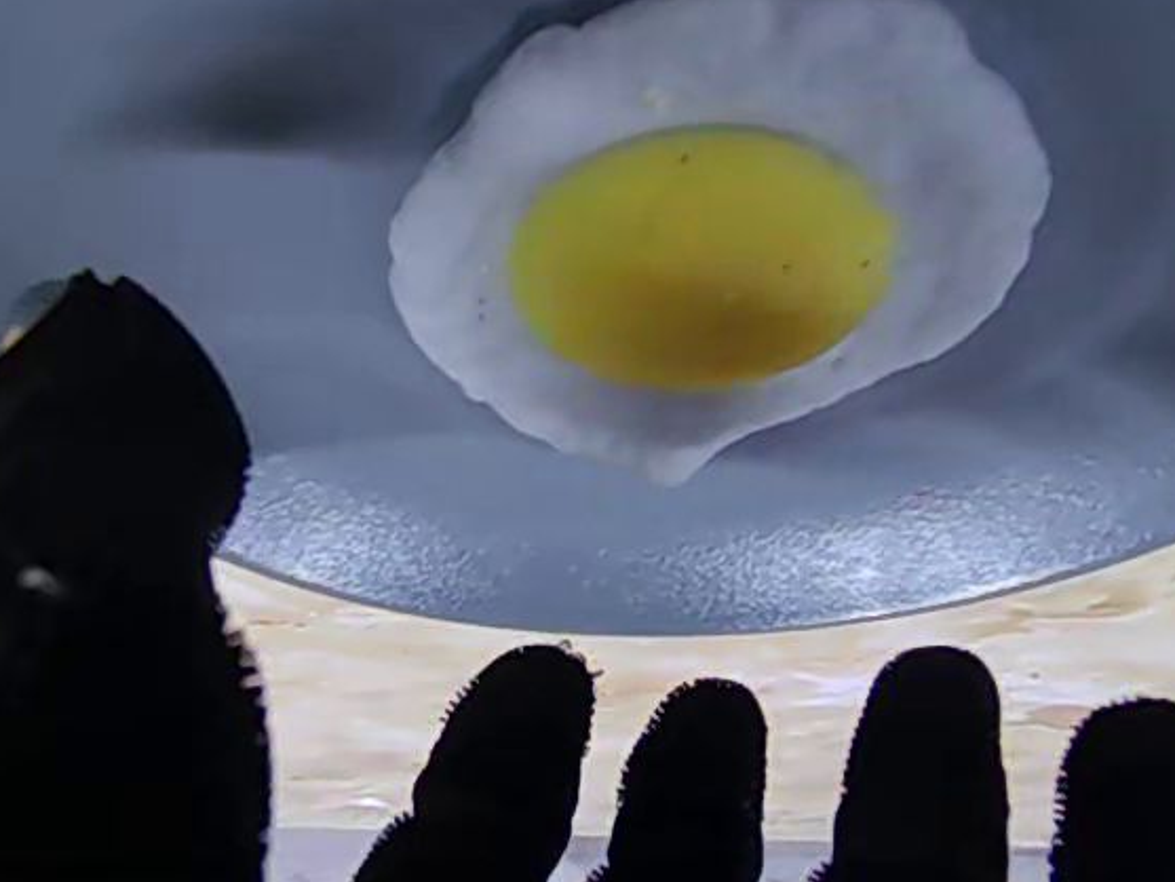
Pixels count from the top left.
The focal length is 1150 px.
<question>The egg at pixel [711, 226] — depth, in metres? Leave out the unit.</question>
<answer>0.132</answer>
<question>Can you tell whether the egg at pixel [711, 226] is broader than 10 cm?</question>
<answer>No.</answer>
